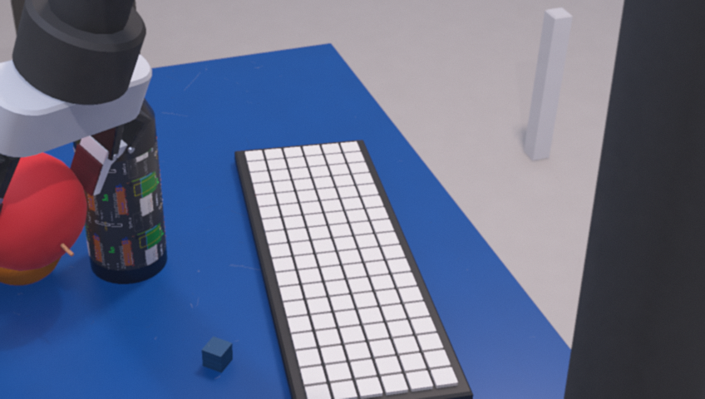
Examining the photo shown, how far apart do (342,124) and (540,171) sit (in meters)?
1.50

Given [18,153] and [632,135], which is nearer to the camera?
[632,135]

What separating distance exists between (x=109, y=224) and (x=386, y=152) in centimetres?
32.3

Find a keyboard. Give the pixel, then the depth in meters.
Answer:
(343, 278), 0.862 meters

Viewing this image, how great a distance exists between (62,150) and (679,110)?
854mm

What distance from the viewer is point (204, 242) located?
3.026 feet

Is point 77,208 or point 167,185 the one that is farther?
point 167,185

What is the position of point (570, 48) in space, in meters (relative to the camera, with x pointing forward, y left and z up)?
(3.069, -0.642, 0.444)

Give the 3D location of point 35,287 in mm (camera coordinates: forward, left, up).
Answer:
(865, 263, -73)

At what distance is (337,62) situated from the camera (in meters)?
1.21

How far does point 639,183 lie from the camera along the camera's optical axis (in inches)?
11.19

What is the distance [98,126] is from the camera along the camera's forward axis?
629mm

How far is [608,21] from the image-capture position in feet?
10.61

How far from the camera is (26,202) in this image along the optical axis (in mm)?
644

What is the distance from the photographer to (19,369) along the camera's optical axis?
30.97 inches

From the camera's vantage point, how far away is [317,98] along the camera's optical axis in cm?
113.9

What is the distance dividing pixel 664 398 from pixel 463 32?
288.4 centimetres

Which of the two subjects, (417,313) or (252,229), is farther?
(252,229)
